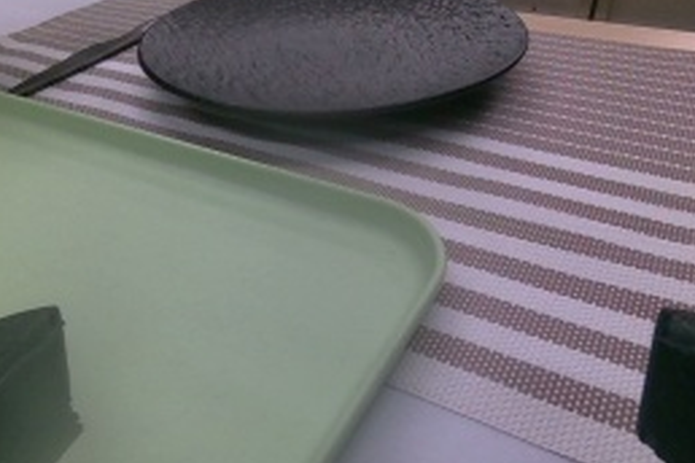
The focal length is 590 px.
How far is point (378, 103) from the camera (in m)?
0.272
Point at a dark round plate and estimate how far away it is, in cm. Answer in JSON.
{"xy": [329, 44], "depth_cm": 33.5}
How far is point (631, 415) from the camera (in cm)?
15.5
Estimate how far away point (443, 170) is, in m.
0.246
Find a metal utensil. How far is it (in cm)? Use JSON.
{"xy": [90, 55], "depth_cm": 36.9}
